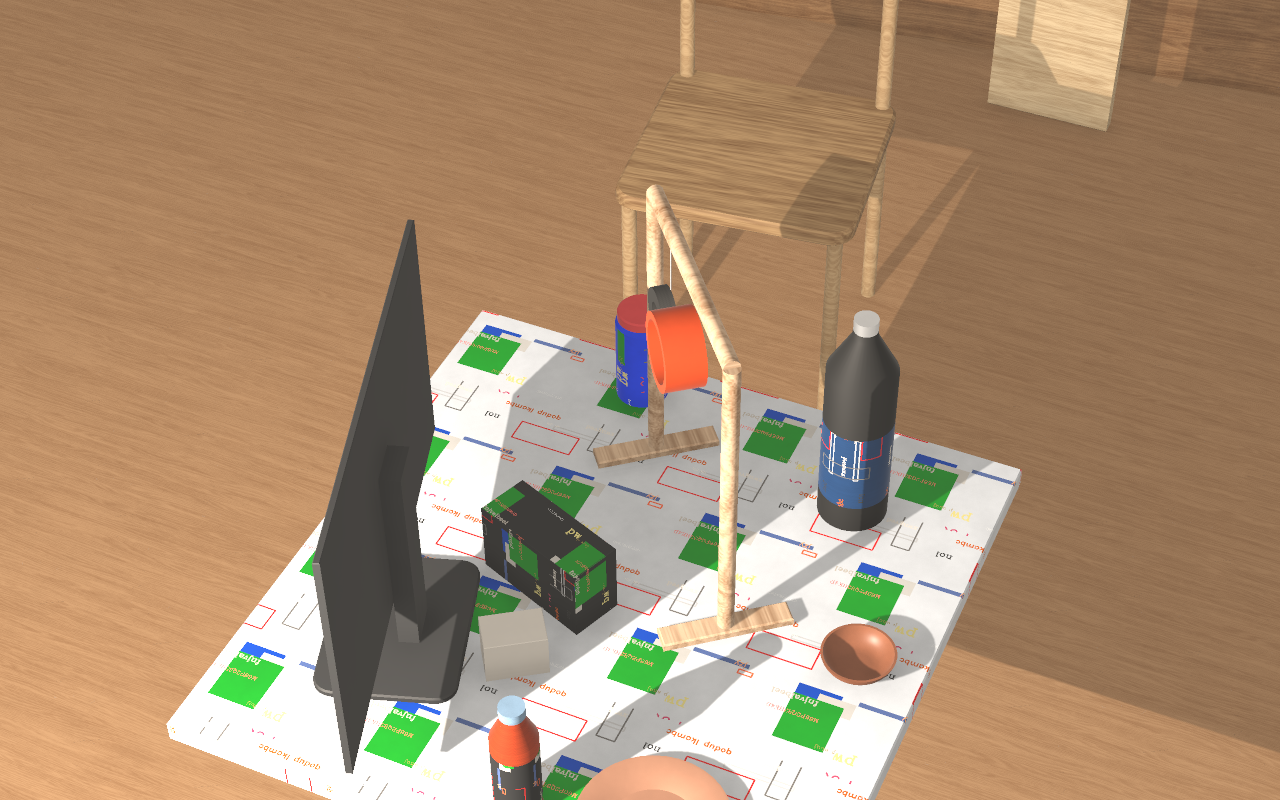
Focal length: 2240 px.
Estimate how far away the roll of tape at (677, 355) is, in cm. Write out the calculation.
True size: about 9.2 cm
Opposite edges: (670, 307), (683, 389)
Apparent size = sqrt((683 - 670)^2 + (389 - 307)^2) = 83 px
Depth = focal length * true size / apparent size = 2240 * 9.2 / 83 = 248.3 cm
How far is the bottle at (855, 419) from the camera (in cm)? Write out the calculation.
True size: about 8.5 cm
Opposite edges: (822, 418), (894, 422)
Apparent size = sqrt((894 - 822)^2 + (422 - 418)^2) = 72 px
Depth = focal length * true size / apparent size = 2240 * 8.5 / 72 = 264.4 cm
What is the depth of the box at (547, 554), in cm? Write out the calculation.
True size: about 19.4 cm
Opposite edges: (485, 506), (614, 606)
Apparent size = sqrt((614 - 485)^2 + (606 - 506)^2) = 163 px
Depth = focal length * true size / apparent size = 2240 * 19.4 / 163 = 266.6 cm
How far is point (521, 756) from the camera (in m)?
2.381
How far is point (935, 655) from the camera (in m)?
2.628
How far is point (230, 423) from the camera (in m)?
4.245
